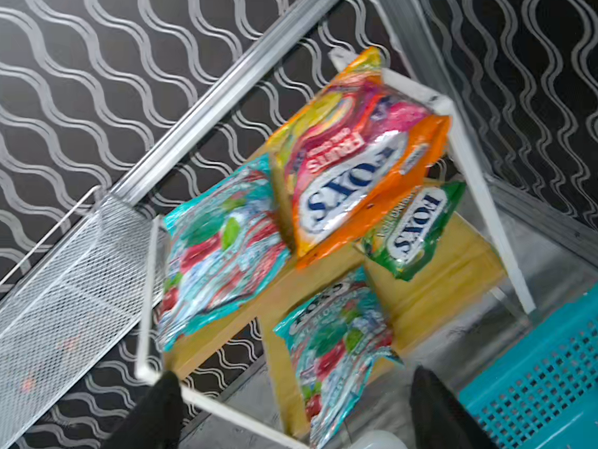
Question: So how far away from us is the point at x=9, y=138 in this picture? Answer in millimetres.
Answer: 425 millimetres.

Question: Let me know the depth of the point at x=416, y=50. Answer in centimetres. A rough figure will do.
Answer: 51 centimetres from the camera.

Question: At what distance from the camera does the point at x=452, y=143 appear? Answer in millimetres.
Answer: 247 millimetres.

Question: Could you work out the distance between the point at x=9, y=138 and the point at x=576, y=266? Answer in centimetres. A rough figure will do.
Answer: Just about 73 centimetres.

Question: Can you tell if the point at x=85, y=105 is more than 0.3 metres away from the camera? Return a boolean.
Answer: true

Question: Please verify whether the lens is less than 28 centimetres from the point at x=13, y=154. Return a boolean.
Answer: false

